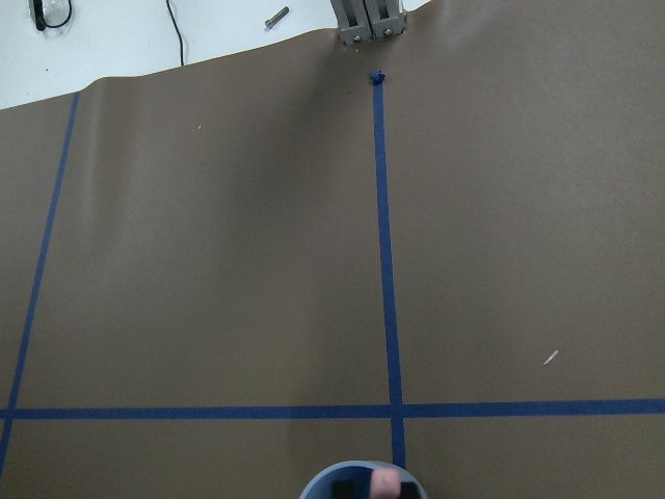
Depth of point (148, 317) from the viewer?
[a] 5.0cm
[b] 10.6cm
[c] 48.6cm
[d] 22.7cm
c
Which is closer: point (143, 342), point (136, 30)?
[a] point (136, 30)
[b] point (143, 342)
b
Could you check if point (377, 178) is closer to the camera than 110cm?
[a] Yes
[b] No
a
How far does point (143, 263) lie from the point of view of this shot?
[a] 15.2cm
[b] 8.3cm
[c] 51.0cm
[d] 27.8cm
c
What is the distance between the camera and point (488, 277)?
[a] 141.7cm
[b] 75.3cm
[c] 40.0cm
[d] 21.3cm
c
